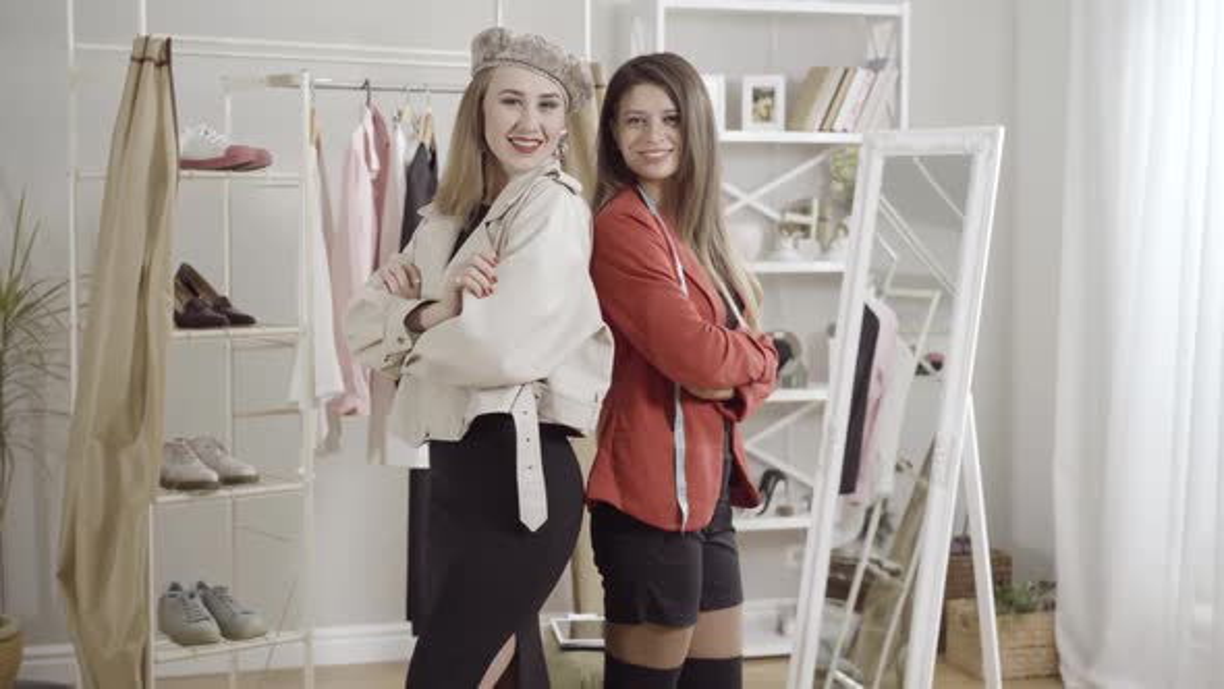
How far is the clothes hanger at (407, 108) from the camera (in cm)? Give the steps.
Edge pixels: (407, 84), (407, 131)
True size: about 13.3 cm
Size in pixels = 131 - 84 = 47 px
Focal length: about 1370 px
Distance = focal length * true size / size in pixels = 1370 * 13.3 / 47 = 387.7 cm
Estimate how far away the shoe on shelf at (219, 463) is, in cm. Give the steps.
Edge pixels: (189, 438), (249, 483)
True size: about 19.0 cm
Size in pixels = sqrt((249 - 189)^2 + (483 - 438)^2) = 75 px
Distance = focal length * true size / size in pixels = 1370 * 19.0 / 75 = 347.1 cm
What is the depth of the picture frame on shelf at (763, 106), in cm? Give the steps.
Edge pixels: (764, 74), (764, 131)
True size: about 17.6 cm
Size in pixels = 131 - 74 = 57 px
Distance = focal length * true size / size in pixels = 1370 * 17.6 / 57 = 423.0 cm
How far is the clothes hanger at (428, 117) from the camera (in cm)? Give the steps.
Edge pixels: (427, 85), (432, 147)
True size: about 16.8 cm
Size in pixels = sqrt((432 - 427)^2 + (147 - 85)^2) = 62 px
Distance = focal length * true size / size in pixels = 1370 * 16.8 / 62 = 371.2 cm
